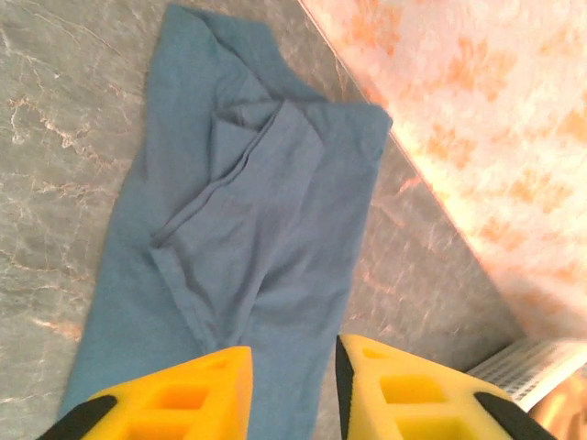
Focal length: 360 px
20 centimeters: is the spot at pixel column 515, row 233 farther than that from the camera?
Yes.
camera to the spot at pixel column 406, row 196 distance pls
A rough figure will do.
39 centimeters.
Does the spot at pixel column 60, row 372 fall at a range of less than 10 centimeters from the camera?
No.
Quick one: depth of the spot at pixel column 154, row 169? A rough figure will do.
26 centimeters.
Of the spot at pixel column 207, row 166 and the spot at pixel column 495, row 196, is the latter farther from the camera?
Yes.
